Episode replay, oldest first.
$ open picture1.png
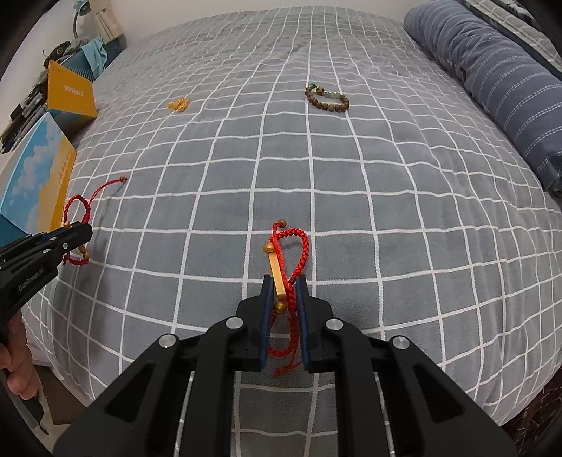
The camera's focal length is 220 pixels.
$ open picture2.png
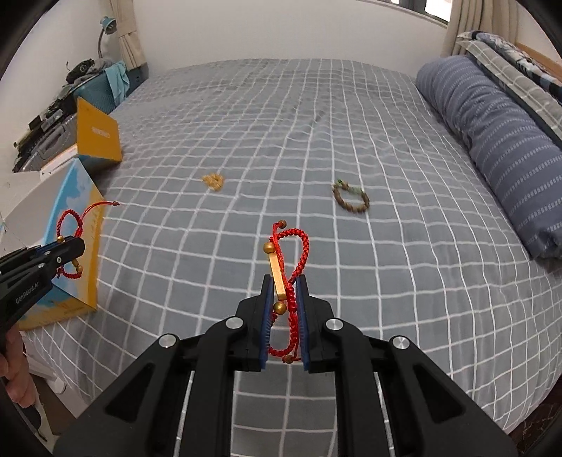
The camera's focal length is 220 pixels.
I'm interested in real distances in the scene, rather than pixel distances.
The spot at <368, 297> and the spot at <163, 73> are 1409 mm apart.
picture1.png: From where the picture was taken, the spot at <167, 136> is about 223 mm away.
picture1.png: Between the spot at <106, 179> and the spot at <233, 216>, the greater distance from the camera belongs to the spot at <106, 179>.
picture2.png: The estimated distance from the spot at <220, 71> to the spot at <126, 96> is 591 mm.
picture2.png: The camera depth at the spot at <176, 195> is 327 mm.
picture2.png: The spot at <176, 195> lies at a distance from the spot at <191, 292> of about 180 mm.
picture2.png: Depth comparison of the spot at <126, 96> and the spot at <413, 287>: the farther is the spot at <126, 96>.
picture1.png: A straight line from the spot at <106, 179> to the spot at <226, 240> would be 202 mm long.
